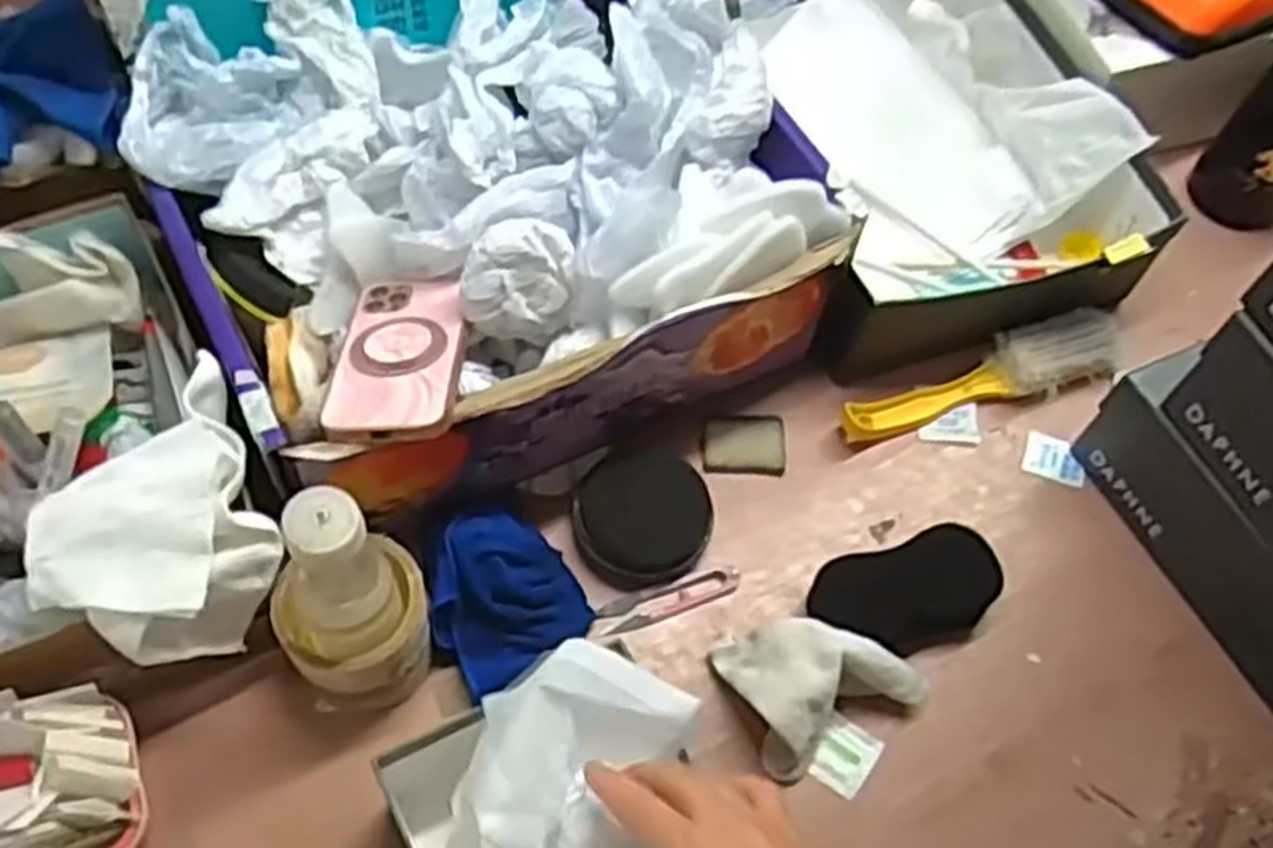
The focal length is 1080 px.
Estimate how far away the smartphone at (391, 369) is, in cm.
64.6
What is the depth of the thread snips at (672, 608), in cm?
72.2
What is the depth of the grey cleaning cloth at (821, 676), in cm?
68.0
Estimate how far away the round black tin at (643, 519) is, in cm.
72.5
